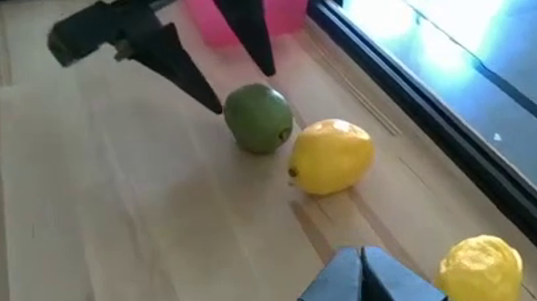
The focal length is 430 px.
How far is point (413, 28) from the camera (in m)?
2.350
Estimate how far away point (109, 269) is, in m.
0.266
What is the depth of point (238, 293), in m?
0.262
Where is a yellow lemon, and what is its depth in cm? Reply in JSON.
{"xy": [331, 161], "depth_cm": 29.0}
